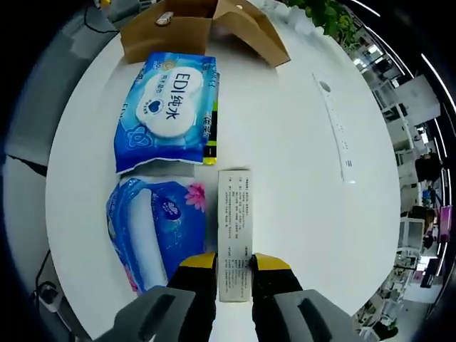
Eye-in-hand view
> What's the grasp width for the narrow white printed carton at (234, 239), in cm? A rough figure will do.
Roughly 3cm
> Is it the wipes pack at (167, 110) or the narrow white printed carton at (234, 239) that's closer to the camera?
The narrow white printed carton
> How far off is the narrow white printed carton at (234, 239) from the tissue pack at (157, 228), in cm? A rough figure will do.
Roughly 6cm
